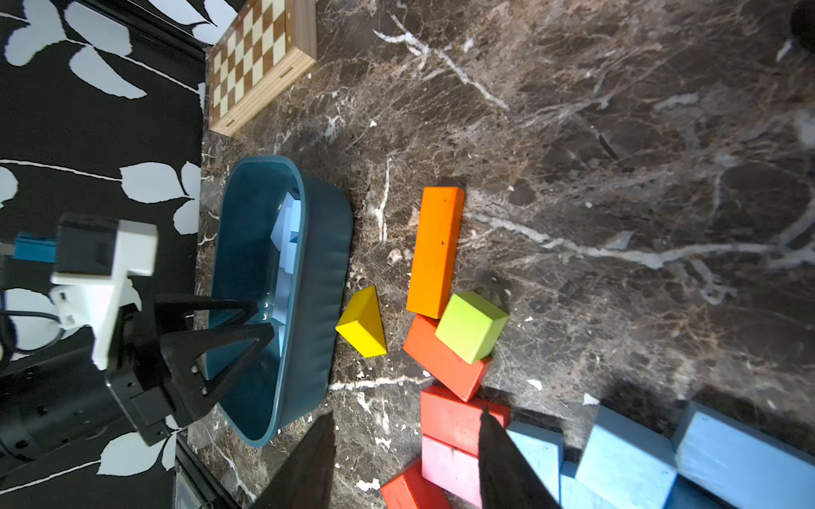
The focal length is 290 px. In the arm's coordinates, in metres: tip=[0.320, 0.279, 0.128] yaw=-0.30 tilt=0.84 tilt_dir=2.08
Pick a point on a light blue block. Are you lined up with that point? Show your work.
Light blue block: at (539, 442)
Where the gripper would land, going straight down: (517, 358)
Error right in the picture ≈ 0.015 m
Error up in the picture ≈ -0.039 m
Picture right, in the arm's axes = (cos(yaw), sin(yaw)) = (cos(-0.30), sin(-0.30)) = (0.955, -0.296)
Picture up, in the arm's axes = (-sin(yaw), cos(yaw)) = (0.296, 0.955)
Move = error right × picture right + error up × picture up = 0.015 × (0.955, -0.296) + (-0.039) × (0.296, 0.955) = (0.003, -0.042) m
Target = tip + move = (0.320, 0.279) + (0.003, -0.042) = (0.323, 0.237) m
Length of the move = √(0.003² + (-0.042)²) = 0.042 m
Lined up (within 0.02 m)? 0.042 ≥ 0.02, so no
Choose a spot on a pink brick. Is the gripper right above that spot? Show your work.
Pink brick: at (448, 465)
Where the gripper would land, going straight down: (517, 358)
Error right in the picture ≈ -0.043 m
Error up in the picture ≈ -0.070 m
Picture right, in the arm's axes = (cos(yaw), sin(yaw)) = (cos(-0.30), sin(-0.30)) = (0.955, -0.296)
Picture up, in the arm's axes = (-sin(yaw), cos(yaw)) = (0.296, 0.955)
Move = error right × picture right + error up × picture up = -0.043 × (0.955, -0.296) + (-0.070) × (0.296, 0.955) = (-0.062, -0.054) m
Target = tip + move = (0.320, 0.279) + (-0.062, -0.054) = (0.258, 0.225) m
Length of the move = √((-0.062)² + (-0.054)²) = 0.082 m
Lined up (within 0.02 m)? 0.082 ≥ 0.02, so no
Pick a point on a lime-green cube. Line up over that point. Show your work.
Lime-green cube: at (471, 324)
Where the gripper would land, going straight down: (517, 358)
Error right in the picture ≈ -0.017 m
Error up in the picture ≈ 0.022 m
Picture right, in the arm's axes = (cos(yaw), sin(yaw)) = (cos(-0.30), sin(-0.30)) = (0.955, -0.296)
Picture up, in the arm's axes = (-sin(yaw), cos(yaw)) = (0.296, 0.955)
Move = error right × picture right + error up × picture up = -0.017 × (0.955, -0.296) + 0.022 × (0.296, 0.955) = (-0.010, 0.026) m
Target = tip + move = (0.320, 0.279) + (-0.010, 0.026) = (0.310, 0.305) m
Length of the move = √((-0.010)² + 0.026²) = 0.028 m
Already lined up (within 0.02 m)? 0.028 ≥ 0.02, so no
